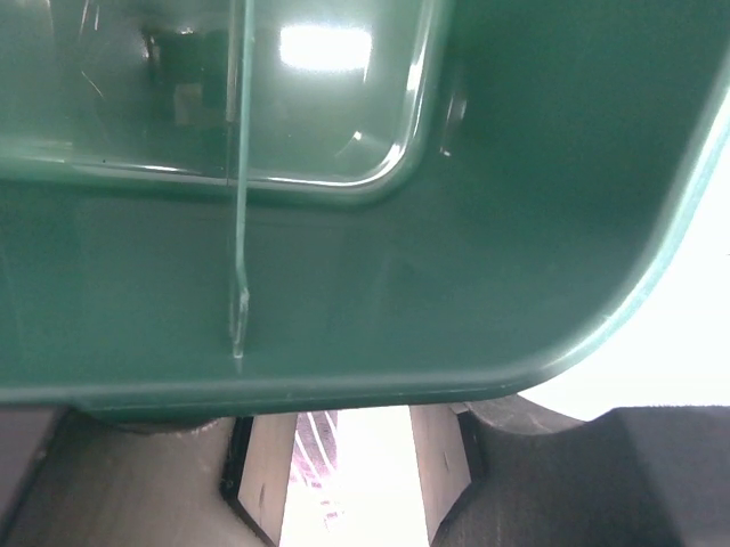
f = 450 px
The 3D distance between the surface at (330,516) and the surface at (476,266) comes to 16 cm.
The 3D distance between the surface at (347,517) and the surface at (592,149) comes to 19 cm.
The 3D distance between the surface at (618,75) and the surface at (699,277) comes to 17 cm.
